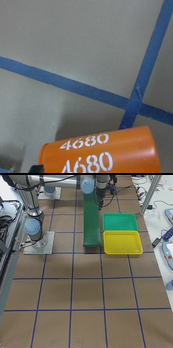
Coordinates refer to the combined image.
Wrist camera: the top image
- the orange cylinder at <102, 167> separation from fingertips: 0.012 m
